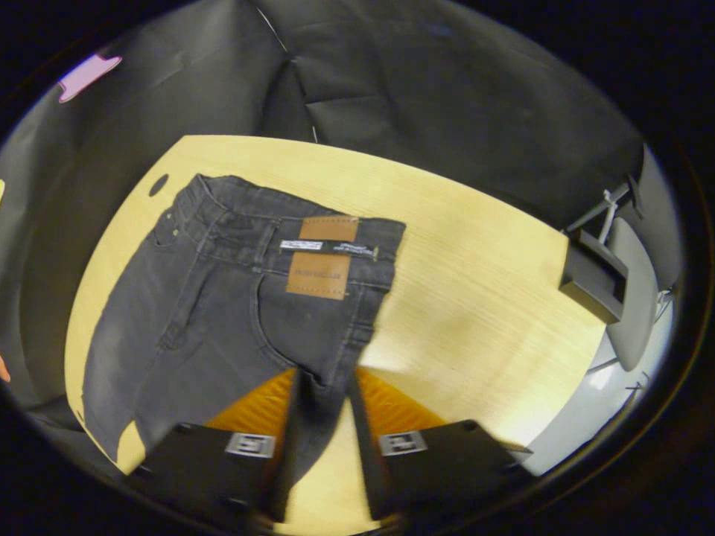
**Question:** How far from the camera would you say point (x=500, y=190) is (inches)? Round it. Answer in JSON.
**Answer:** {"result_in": 27}

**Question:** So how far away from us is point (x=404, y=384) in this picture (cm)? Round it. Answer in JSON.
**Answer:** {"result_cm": 14}

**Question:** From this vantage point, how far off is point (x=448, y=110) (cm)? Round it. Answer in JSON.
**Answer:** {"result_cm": 50}

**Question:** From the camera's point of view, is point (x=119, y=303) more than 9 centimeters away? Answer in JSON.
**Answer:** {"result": true}

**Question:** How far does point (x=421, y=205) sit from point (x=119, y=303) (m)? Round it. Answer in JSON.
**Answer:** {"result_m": 0.39}

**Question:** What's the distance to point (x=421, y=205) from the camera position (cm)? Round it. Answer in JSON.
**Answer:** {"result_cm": 18}

